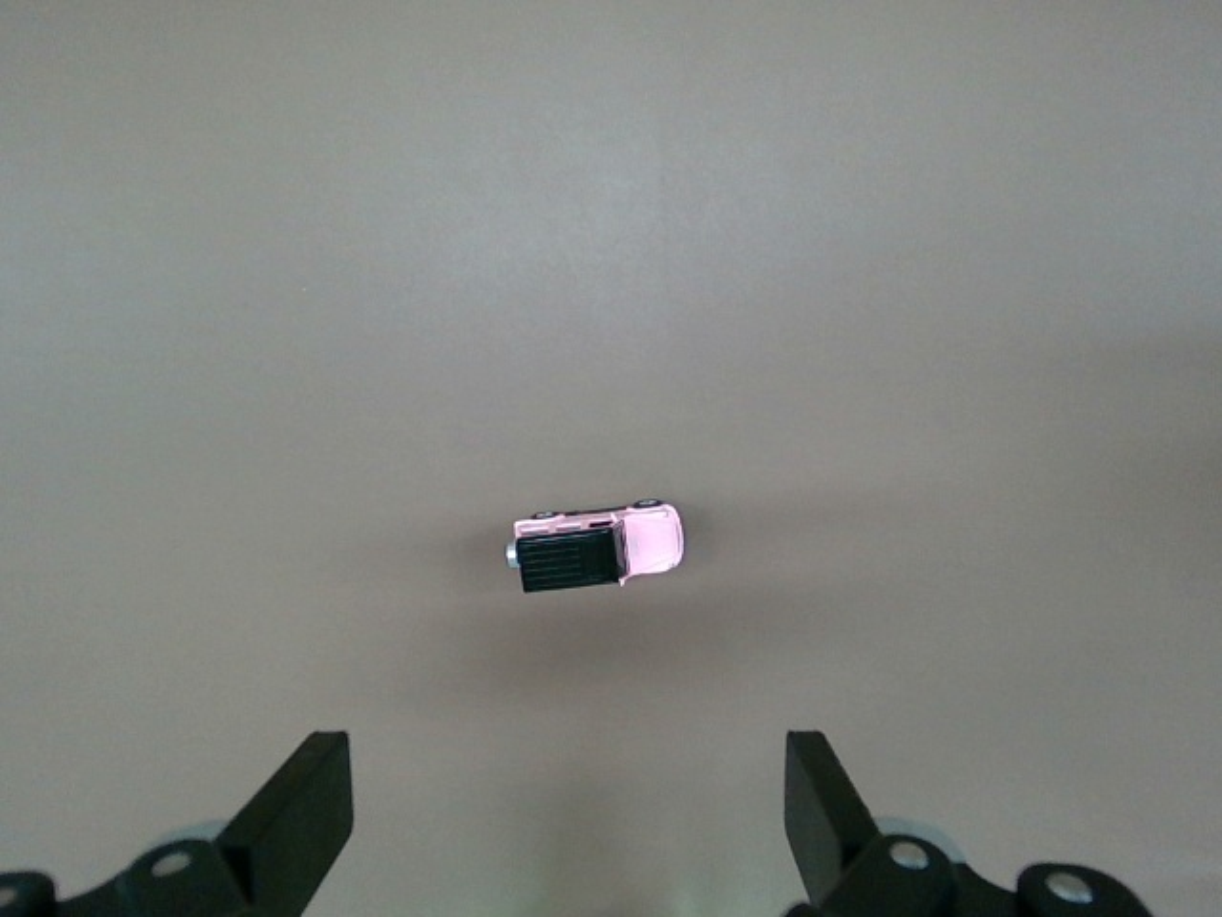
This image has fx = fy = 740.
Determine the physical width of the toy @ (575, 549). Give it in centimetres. Just about 5.6 centimetres.
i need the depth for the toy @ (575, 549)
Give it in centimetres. 53.0 centimetres or so.
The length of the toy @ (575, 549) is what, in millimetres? 131 millimetres.
